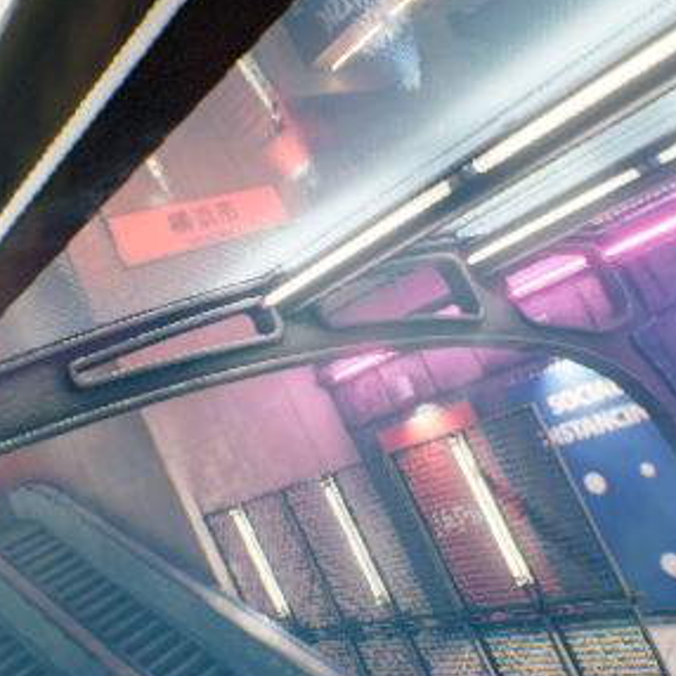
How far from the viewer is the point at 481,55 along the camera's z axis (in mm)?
40077

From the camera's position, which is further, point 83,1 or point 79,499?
point 79,499

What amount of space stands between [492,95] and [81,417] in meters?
38.3

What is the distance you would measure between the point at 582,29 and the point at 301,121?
15876mm

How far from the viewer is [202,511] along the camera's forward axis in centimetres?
1388

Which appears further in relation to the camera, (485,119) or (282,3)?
(485,119)

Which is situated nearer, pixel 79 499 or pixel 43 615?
pixel 43 615

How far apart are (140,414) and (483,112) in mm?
29751

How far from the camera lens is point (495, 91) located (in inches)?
1564

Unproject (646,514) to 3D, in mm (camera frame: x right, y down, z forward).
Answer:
(5015, 2802, 12365)

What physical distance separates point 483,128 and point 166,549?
2924 cm

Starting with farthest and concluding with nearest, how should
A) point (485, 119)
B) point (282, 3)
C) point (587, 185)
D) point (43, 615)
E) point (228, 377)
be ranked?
point (485, 119) → point (43, 615) → point (587, 185) → point (228, 377) → point (282, 3)

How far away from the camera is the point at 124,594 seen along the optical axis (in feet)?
49.0

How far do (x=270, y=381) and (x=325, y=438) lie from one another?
171 cm

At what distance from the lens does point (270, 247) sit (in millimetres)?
16985

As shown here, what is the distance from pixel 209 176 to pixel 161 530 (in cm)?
745

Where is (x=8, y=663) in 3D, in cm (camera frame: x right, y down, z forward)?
(-557, 544, 1339)

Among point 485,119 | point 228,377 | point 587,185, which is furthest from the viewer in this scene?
point 485,119

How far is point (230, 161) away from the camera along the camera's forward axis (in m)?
17.1

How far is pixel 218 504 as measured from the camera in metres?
14.1

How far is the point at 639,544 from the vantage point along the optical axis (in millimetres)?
12631

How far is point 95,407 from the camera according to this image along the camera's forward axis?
17.0 feet

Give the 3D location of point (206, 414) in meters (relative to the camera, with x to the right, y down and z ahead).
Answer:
(-2.48, 1.39, 14.58)
